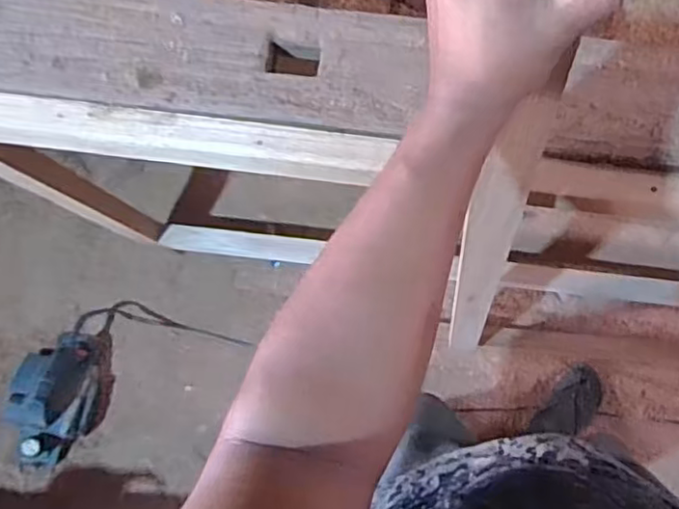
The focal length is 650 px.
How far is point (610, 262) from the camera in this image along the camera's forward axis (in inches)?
51.49

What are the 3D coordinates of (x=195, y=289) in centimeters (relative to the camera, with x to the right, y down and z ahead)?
(-29.8, 8.0, 148.0)

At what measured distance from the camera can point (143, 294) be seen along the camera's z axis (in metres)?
1.465

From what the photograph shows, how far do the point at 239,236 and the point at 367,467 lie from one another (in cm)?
113.1

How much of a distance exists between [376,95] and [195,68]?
0.639 feet

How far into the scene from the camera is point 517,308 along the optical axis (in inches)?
53.06

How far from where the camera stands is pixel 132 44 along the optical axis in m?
0.753

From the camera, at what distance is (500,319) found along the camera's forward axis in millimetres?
1350

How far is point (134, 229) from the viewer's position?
1.377 meters

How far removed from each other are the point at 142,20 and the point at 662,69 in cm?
94.1

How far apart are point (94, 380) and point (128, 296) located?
7.21 inches

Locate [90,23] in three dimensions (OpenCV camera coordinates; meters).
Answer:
(-0.255, -0.241, 0.764)

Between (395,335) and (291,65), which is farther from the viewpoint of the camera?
(291,65)

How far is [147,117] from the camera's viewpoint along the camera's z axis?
75.1 centimetres

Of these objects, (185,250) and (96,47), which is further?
(185,250)

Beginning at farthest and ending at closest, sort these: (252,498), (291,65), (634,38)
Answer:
1. (634,38)
2. (291,65)
3. (252,498)

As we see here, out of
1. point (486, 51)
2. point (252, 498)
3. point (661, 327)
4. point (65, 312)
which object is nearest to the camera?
point (252, 498)

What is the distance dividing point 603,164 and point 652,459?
957mm

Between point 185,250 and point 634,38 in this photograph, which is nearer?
point 634,38

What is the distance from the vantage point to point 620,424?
4.391 feet

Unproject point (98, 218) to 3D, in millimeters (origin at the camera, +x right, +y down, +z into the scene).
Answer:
(-428, -62, 1302)

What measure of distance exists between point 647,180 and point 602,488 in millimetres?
385

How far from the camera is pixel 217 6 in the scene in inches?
29.39
